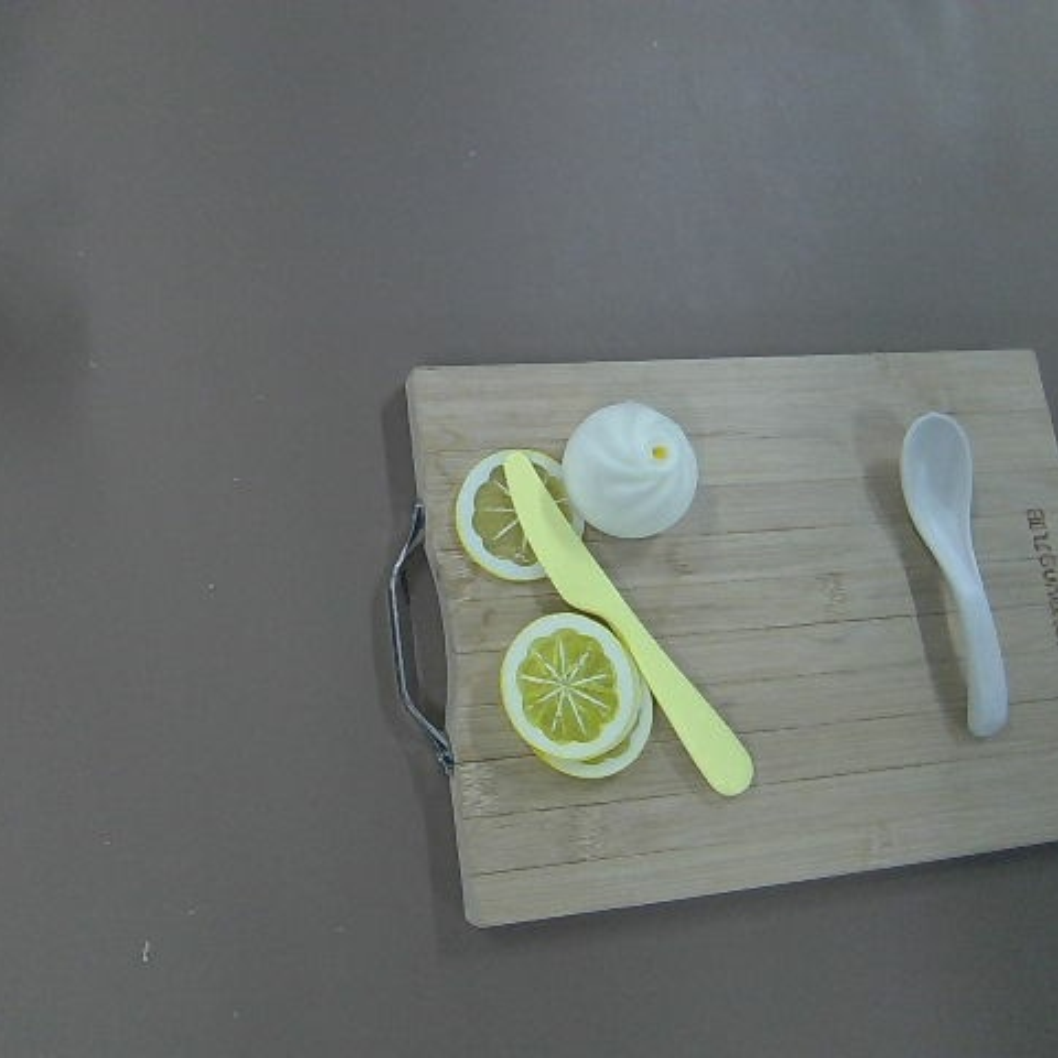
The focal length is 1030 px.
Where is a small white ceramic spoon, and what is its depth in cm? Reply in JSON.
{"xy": [935, 461], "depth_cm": 49.0}
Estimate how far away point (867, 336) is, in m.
0.53
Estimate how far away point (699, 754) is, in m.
0.44
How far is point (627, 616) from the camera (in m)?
0.45
